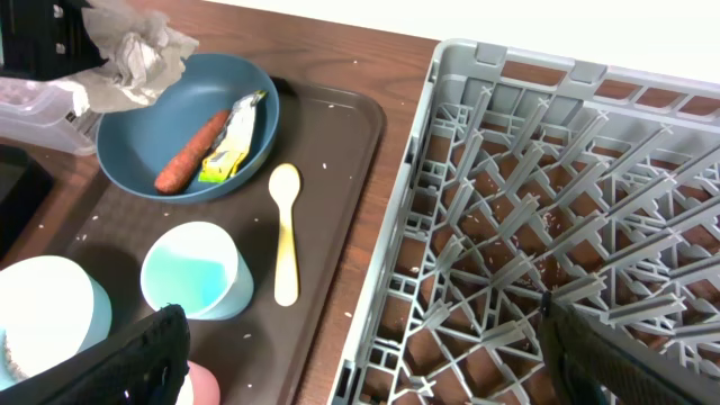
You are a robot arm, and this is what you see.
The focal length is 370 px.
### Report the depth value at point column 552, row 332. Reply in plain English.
Estimated at 91 mm.

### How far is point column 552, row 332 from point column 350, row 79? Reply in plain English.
Estimated: 438 mm.

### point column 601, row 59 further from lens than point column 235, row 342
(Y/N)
Y

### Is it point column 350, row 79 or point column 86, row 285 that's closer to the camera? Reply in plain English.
Point column 86, row 285 is closer.

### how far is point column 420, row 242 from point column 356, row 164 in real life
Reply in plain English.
Roughly 116 mm in a straight line.

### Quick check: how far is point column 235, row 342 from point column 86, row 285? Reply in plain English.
Approximately 141 mm.

